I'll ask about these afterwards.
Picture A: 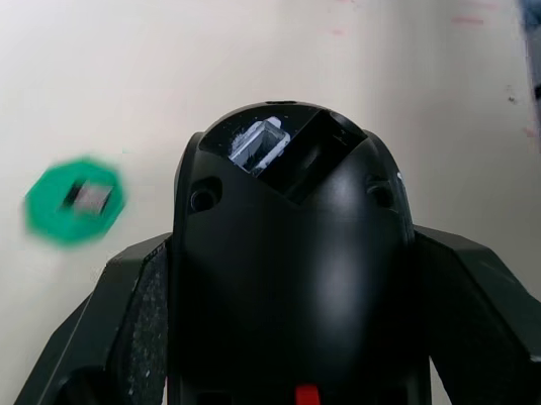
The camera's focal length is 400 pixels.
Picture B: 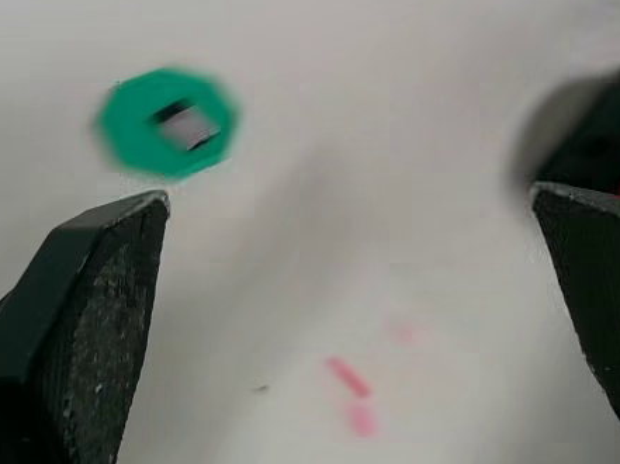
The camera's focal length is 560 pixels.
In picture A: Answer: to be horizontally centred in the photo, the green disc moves right.
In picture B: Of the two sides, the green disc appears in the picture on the left.
